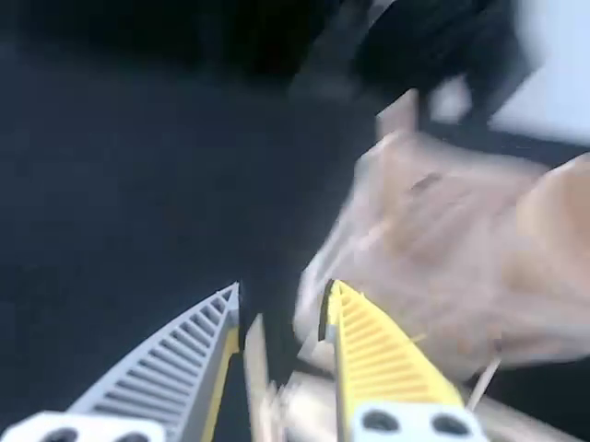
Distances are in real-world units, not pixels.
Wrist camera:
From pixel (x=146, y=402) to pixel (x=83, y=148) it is 12 in.
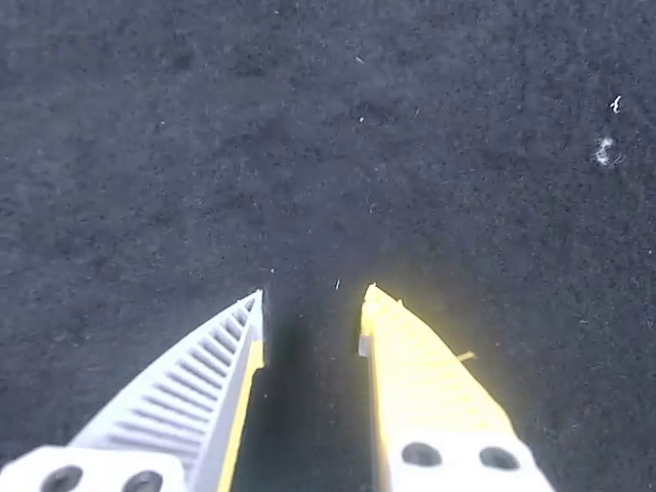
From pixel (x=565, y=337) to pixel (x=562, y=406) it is 1 in.
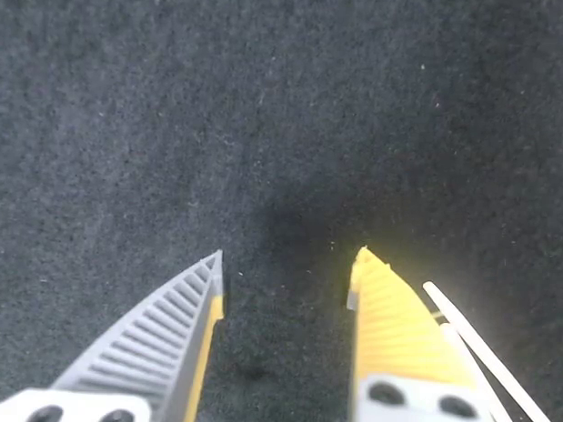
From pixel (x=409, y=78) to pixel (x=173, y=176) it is 3 in.
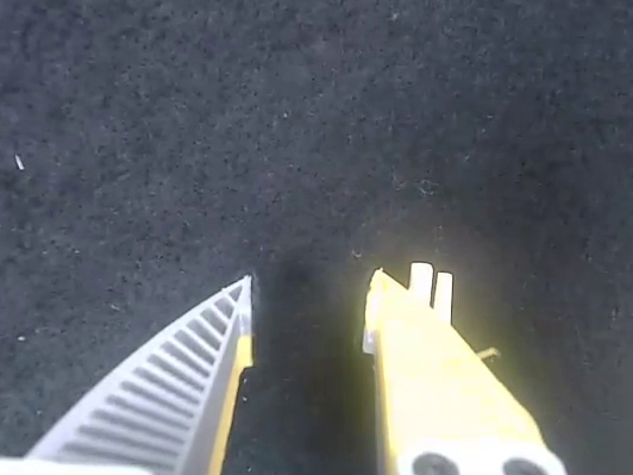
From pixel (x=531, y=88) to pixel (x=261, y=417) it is 4 in.
